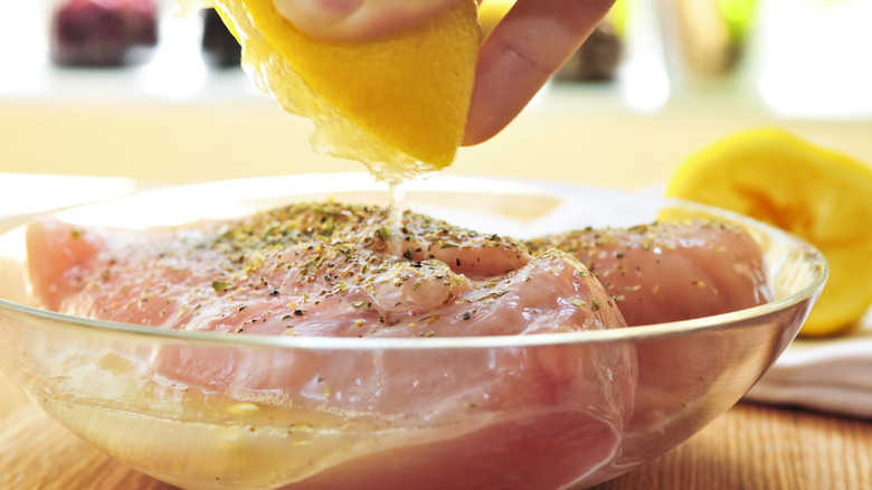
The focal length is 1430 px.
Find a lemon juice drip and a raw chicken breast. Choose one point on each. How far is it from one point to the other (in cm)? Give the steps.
Lemon juice drip: at (396, 215), depth ≈ 40.5 cm
Raw chicken breast: at (669, 297), depth ≈ 41.5 cm
Gap across the image ≈ 8.2 cm
Depth gap = 41.5 - 40.5 = 1.0 cm
Distance = sqrt(gap across the image^2 + depth gap^2) = sqrt(8.2^2 + 1.0^2) = 8.3 cm
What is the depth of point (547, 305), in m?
0.35
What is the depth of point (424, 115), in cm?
36.2
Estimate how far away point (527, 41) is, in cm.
41.6
